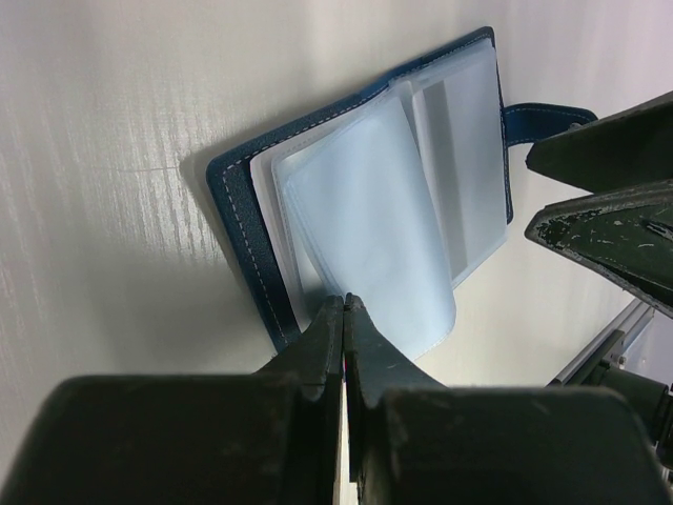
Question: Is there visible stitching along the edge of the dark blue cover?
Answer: Yes, there is.

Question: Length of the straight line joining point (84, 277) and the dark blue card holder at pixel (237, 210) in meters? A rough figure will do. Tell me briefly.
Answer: Close to 0.04 m.

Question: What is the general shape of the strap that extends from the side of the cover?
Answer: The strap is a short, narrow band.

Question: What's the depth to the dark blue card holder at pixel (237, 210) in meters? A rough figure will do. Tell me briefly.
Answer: 0.12 m, roughly.

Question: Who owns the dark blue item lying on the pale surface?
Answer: The photo does not show who owns it.

